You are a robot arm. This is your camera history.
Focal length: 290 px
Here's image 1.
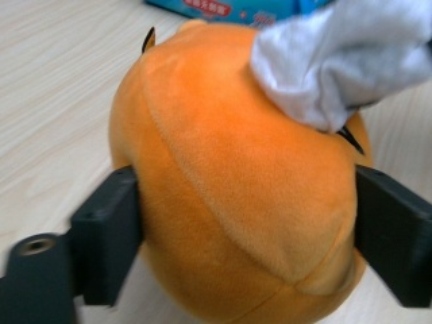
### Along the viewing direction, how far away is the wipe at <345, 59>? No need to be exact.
Around 7 cm

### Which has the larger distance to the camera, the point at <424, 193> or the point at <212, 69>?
The point at <424, 193>

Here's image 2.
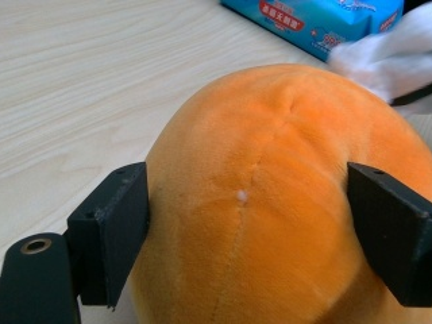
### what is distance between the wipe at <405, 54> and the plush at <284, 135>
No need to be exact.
Around 7 cm

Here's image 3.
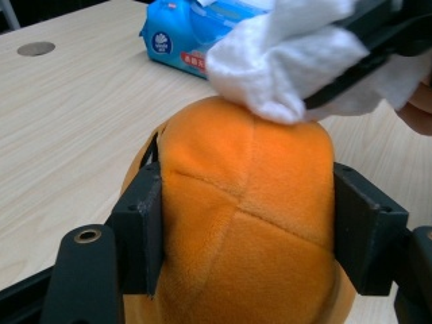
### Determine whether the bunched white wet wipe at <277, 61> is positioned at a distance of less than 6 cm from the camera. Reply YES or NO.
NO

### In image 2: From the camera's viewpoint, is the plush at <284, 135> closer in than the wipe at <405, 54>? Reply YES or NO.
YES

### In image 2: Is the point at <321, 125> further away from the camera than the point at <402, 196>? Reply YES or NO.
YES

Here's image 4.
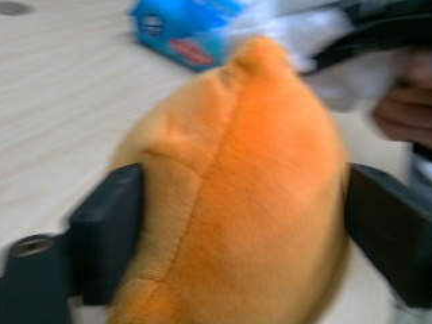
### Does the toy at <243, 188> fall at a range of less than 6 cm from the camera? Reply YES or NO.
NO

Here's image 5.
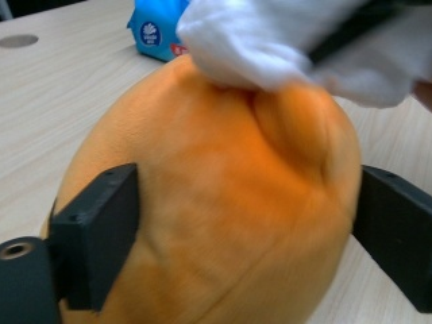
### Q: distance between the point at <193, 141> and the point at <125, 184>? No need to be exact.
Around 2 cm

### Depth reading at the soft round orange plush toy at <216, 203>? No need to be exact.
Around 8 cm

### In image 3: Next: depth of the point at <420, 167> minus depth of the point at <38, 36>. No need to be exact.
Around -18 cm

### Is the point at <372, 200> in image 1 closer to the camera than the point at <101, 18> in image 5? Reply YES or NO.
YES

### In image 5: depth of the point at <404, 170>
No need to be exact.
Around 24 cm

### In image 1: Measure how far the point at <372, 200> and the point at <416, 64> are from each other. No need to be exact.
Around 4 cm

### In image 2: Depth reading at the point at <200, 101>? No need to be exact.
Around 11 cm

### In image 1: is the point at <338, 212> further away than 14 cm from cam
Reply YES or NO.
NO

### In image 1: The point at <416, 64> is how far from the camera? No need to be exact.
Around 6 cm

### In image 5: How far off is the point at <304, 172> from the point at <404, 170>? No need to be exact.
Around 21 cm

